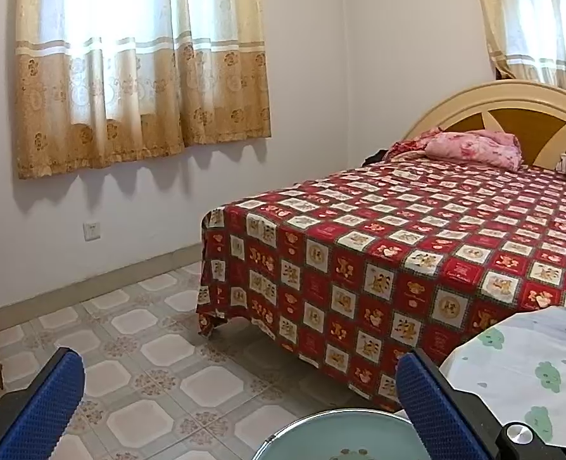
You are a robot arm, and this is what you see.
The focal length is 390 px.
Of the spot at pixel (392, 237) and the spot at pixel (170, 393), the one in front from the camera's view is the spot at pixel (392, 237).
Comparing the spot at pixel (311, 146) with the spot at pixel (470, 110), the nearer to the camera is the spot at pixel (470, 110).
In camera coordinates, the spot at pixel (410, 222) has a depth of 43.5 inches.
